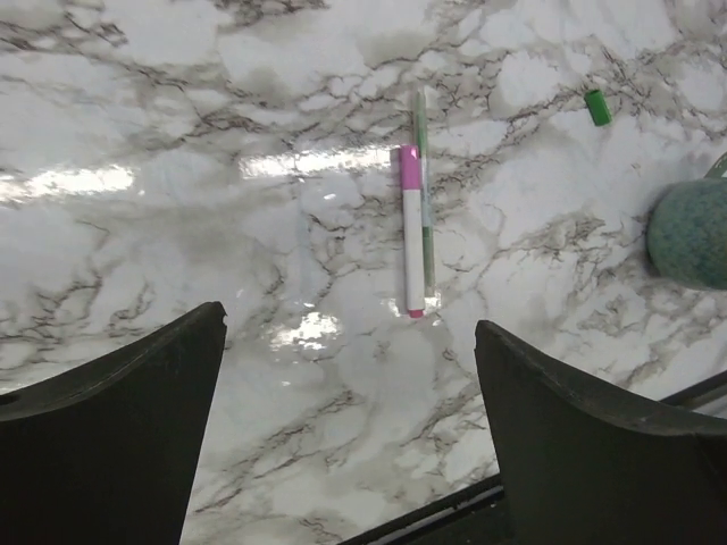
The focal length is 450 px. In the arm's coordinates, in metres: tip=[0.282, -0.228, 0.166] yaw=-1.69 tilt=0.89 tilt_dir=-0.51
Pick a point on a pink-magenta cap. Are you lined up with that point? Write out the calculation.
Pink-magenta cap: pixel (407, 152)
Spot straight below the gripper: (257, 291)
Gap right in the image ≈ 0.104 m
Gap up in the image ≈ 0.094 m
Image right, in the arm's axes = (cos(yaw), sin(yaw)) = (cos(-1.69), sin(-1.69)) = (-0.119, -0.993)
Image up, in the arm's axes = (-sin(yaw), cos(yaw)) = (0.993, -0.119)
Move = gap right * image right + gap up * image up = 0.104 * (-0.119, -0.993) + 0.094 * (0.993, -0.119) = (0.081, -0.114) m
New position = tip + move = (0.282, -0.228) + (0.081, -0.114) = (0.363, -0.342) m
Length of the move = sqrt(0.081^2 + (-0.114)^2) = 0.140 m
Lined up (within 0.02 m)? 0.140 >= 0.02, so no
